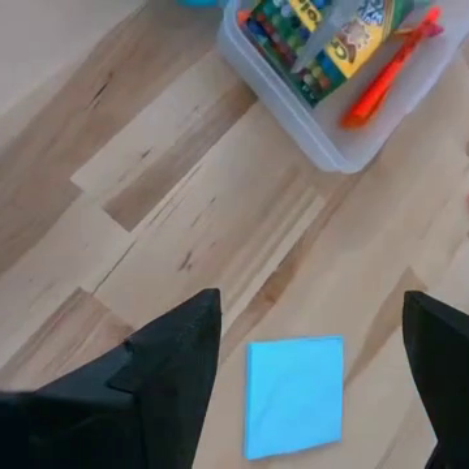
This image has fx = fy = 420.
remaining end effector advance to the notepad at <295, 394>, in centimetres? No need to be exact.
=> 14 cm.
sideways and vertical correction to aim the gripper at the notepad at <295, 394>, in centimetres? No need to be exact.
=> Left 0 cm / down 15 cm.
